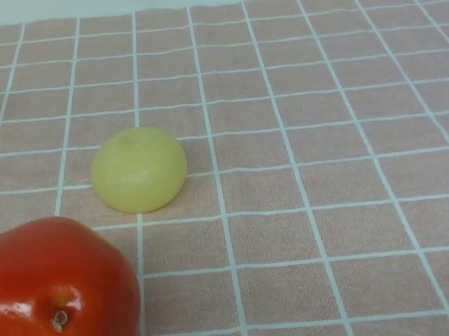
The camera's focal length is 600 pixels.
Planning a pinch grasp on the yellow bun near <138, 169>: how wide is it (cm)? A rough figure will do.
5
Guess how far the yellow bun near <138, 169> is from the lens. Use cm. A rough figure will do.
32
